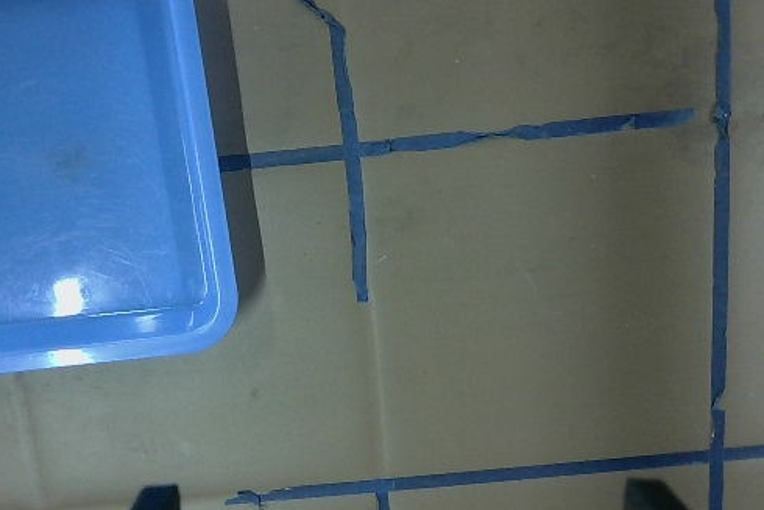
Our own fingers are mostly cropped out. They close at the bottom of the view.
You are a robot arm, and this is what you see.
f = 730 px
planar TCP move to the large shallow blue plastic tray located at (35, 222) - 21.7 centimeters to the left and 3.2 centimeters up
fingertip plane to the large shallow blue plastic tray located at (35, 222) - 32.2 centimeters
